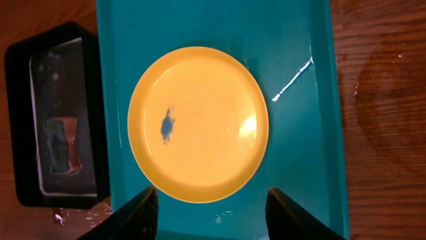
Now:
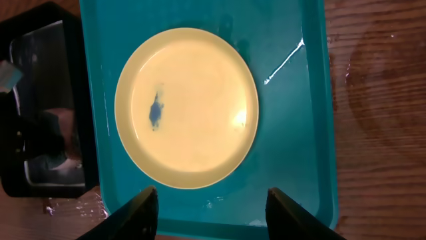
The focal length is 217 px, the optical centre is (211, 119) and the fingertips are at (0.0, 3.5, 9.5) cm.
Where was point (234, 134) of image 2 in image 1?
[244, 149]
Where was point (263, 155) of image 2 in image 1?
[273, 170]
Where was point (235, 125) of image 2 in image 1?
[245, 141]
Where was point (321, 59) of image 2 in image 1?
[329, 77]
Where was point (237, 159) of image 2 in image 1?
[247, 174]
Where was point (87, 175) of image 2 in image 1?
[99, 186]
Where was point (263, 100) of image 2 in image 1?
[273, 116]
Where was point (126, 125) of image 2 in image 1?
[138, 139]
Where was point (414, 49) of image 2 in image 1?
[422, 69]
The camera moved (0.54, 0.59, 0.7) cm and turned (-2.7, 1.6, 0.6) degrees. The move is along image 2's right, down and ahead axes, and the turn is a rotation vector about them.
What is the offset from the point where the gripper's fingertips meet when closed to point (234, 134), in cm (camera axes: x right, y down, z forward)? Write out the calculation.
Match in image 1: (244, 149)
Lens distortion: small
With the camera's turn undone = (244, 149) rotated by (2.7, -1.6, -0.6) degrees = (238, 138)
Shift in x = 238 − 234 = 4 px, too small to triangulate
Depth by eye ≈ 24.9 cm
Right of the camera = (x − centre x) × depth / focal length = (234 − 211) × 24.9 / 217 = 2.6 cm
Down from the camera = (y − centre y) × depth / focal length = (134 − 119) × 24.9 / 217 = 1.7 cm
Offset = (right, down, depth) − fingertips = (2.6, 1.7, 24.9) − (0.0, 3.5, 9.5) = (2.6, -1.8, 15.4) cm
Between the fingers? no
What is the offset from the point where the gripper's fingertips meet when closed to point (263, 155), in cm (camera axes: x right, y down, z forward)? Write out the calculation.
Match in image 1: (273, 170)
Lens distortion: small
With the camera's turn undone = (273, 170) rotated by (2.7, -1.6, -0.6) degrees = (266, 158)
Shift in x = 266 − 263 = 3 px, too small to triangulate
Depth by eye ≈ 24.1 cm
Right of the camera ≈ 5.9 cm
Down from the camera ≈ 4.1 cm
Offset = (right, down, depth) − fingertips = (5.9, 4.1, 24.1) − (0.0, 3.5, 9.5) = (5.9, 0.6, 14.6) cm
Between the fingers? no
